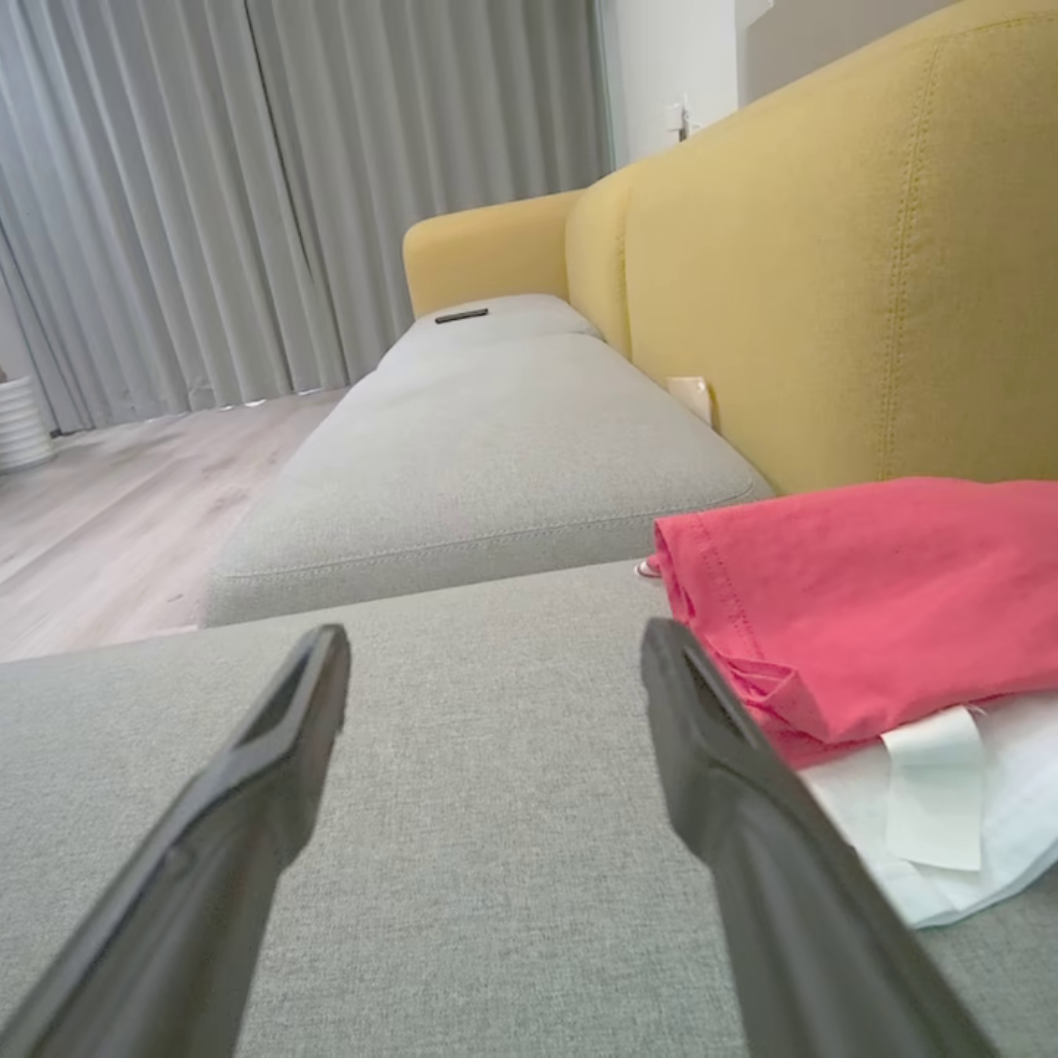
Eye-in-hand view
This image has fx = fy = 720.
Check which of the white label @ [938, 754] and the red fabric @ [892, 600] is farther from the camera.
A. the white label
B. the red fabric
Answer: B.
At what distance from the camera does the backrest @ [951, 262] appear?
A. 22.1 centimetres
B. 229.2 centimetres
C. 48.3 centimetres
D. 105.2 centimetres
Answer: C.
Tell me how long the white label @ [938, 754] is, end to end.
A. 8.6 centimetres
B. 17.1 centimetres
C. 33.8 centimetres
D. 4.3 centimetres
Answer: D.
